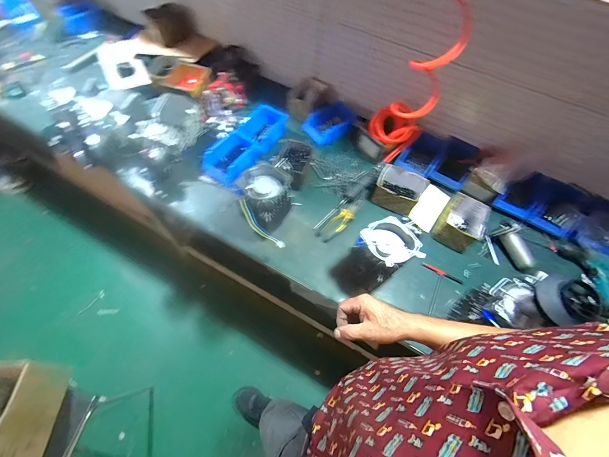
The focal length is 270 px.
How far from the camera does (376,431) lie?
0.811ft

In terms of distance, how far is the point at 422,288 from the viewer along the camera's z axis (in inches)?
32.20

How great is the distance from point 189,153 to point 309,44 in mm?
603

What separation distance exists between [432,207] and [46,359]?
1.94m

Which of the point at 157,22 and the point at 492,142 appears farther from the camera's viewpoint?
the point at 157,22

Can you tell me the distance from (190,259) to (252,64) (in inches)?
40.07

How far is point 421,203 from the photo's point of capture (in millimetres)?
1056

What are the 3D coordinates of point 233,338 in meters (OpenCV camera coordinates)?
(-0.362, 0.554, 1.359)

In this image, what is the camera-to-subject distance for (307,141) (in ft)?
3.49

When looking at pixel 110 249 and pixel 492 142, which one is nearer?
pixel 492 142

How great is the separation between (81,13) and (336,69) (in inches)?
48.83

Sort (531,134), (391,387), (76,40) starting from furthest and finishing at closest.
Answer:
(76,40) → (531,134) → (391,387)

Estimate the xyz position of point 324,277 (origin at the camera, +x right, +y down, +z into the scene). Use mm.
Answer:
(62, 151, 820)

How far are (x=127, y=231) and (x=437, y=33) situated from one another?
2075mm

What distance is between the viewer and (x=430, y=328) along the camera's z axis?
43.6cm

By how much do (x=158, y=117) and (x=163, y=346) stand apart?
3.616 feet

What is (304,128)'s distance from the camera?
106.1 centimetres

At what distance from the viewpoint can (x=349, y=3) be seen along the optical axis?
0.83m

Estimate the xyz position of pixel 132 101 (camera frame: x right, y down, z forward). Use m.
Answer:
(-0.619, -0.457, 0.960)

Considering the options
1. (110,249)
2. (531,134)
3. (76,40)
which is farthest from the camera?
(110,249)

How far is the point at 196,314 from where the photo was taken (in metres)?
1.41

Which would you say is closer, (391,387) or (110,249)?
(391,387)

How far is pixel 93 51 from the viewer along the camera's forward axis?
1.14 meters
